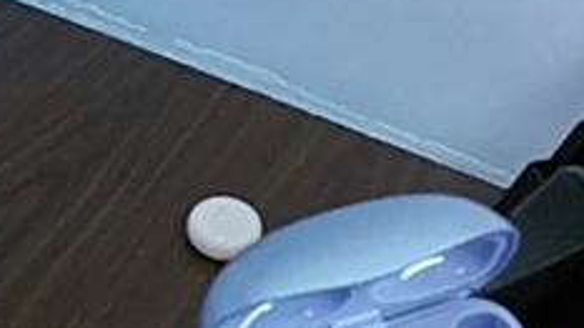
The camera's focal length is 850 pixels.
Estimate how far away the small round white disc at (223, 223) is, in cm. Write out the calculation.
Actual span ~ 4.7 cm
Edges: (194, 246), (248, 205)
Span in pixels = sqrt((248 - 194)**2 + (246 - 205)**2) = 68 px
Depth = focal length * actual span / span in pixels = 850 * 4.7 / 68 = 58.8 cm
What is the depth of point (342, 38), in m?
0.724
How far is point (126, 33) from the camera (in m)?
0.798
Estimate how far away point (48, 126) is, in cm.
63.9
